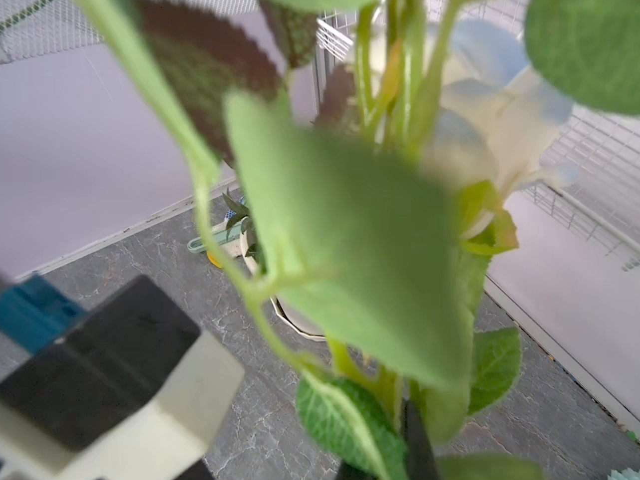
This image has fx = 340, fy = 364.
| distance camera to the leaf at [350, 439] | 73 mm |
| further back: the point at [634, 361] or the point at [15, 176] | the point at [15, 176] |
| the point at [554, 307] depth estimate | 392 mm |
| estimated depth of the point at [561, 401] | 356 mm |
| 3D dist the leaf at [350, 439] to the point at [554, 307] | 439 mm |
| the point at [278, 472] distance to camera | 363 mm |
